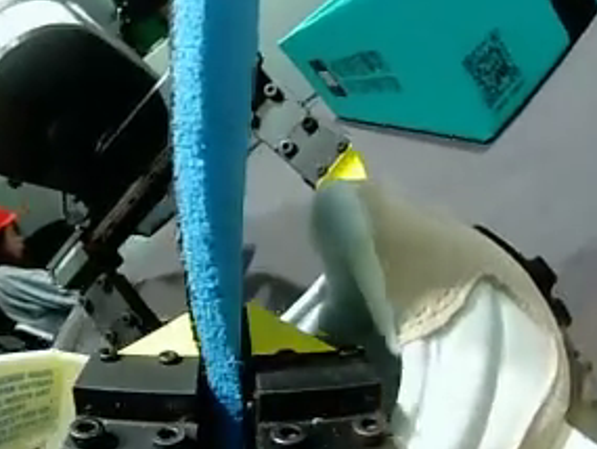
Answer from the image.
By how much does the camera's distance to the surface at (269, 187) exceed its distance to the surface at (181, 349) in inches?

About 20.0 inches further away.

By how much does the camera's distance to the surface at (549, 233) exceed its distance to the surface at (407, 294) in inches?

About 4.4 inches further away.

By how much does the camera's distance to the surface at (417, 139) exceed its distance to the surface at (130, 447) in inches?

About 12.7 inches further away.

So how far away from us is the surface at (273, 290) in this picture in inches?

14.2 inches, roughly.

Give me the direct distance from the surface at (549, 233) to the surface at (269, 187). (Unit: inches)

Approximately 17.4 inches.

